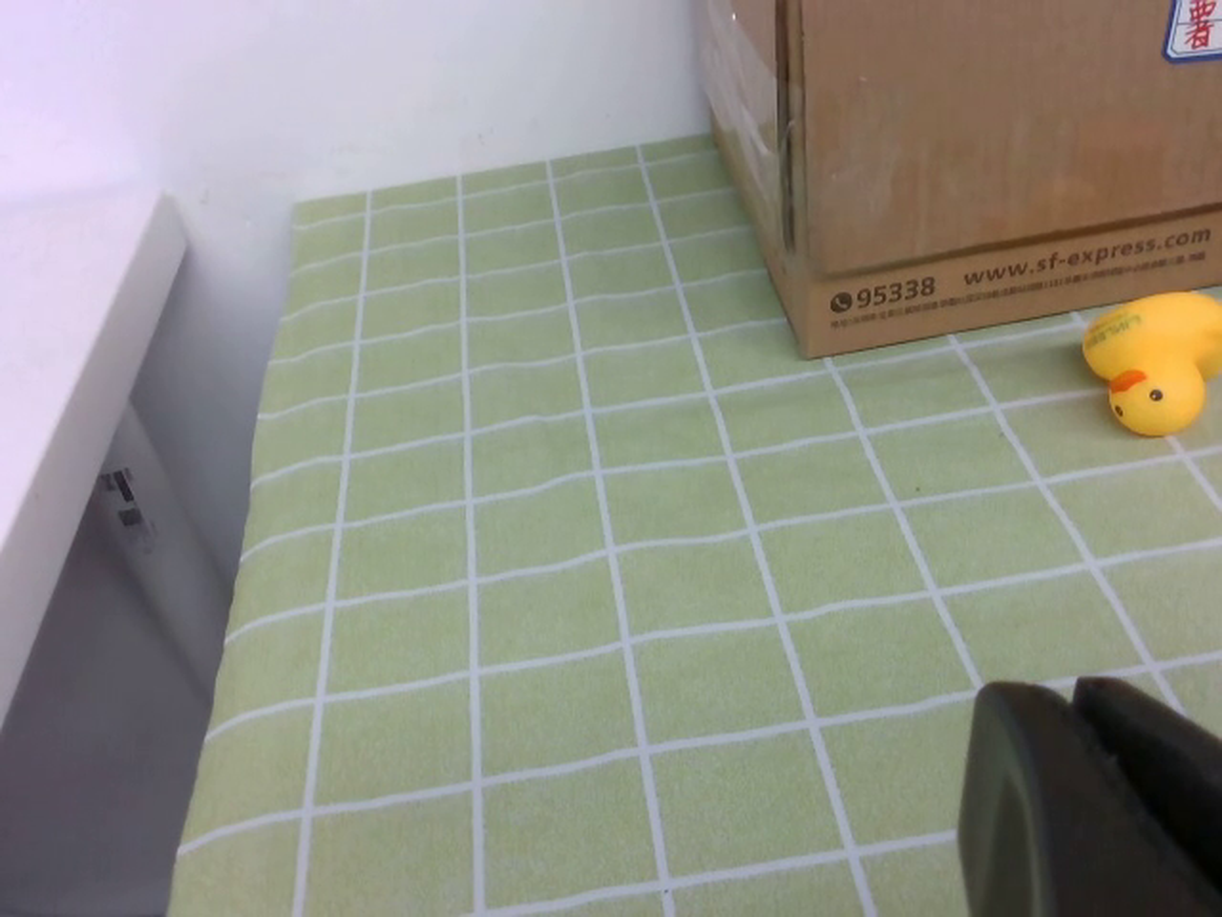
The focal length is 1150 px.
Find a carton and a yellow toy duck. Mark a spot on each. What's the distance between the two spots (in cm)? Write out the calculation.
Carton: at (948, 167), depth ~ 39.3 cm
Yellow toy duck: at (1156, 348), depth ~ 37.9 cm
Difference in the image plane ~ 9.0 cm
Depth difference = 39.3 - 37.9 = 1.4 cm
Total distance = sqrt(difference in the image plane**2 + depth difference**2) = sqrt(9.0**2 + 1.4**2) = 9.1 cm
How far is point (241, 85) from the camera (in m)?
0.569
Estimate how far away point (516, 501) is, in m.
0.409
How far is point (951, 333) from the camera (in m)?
0.447
